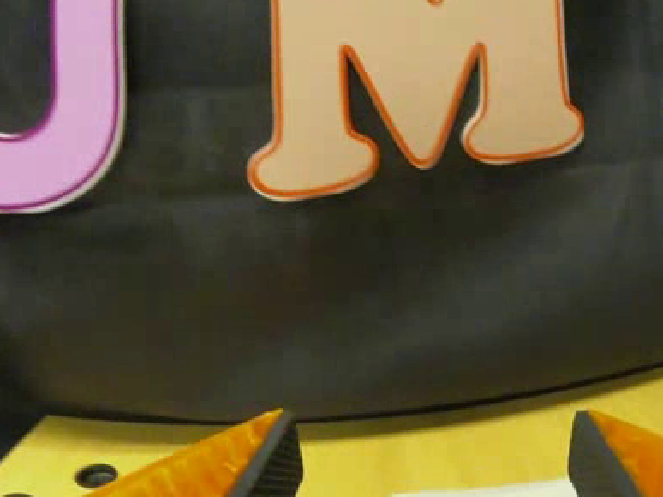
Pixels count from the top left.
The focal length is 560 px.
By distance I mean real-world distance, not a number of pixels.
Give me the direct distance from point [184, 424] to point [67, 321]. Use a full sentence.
The estimated distance from point [67, 321] to point [184, 424] is 197 millimetres.
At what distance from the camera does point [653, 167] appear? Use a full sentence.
The camera is separated from point [653, 167] by 554 millimetres.
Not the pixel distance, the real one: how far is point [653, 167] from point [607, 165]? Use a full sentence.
From point [653, 167] to point [607, 165] it is 67 millimetres.
